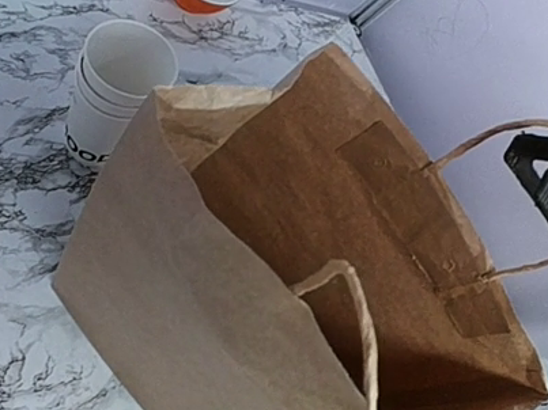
Point x=502, y=45 sits 73.4 cm from the camera.
Point x=216, y=60 is at a depth of 63.8 cm.
Ranking point x=517, y=285 and point x=25, y=329 by depth, the farther comes out as point x=517, y=285.
From where the picture was taken, point x=506, y=170 is about 75.7 cm away.
Looking through the camera, point x=541, y=41 is about 67.4 cm away.
The range from the camera to point x=72, y=116 is 40.3 cm.
The distance of point x=72, y=116 from point x=216, y=60 is about 28.6 cm.
The 3D distance between point x=25, y=329 and point x=541, y=41 comes to 85.4 cm.
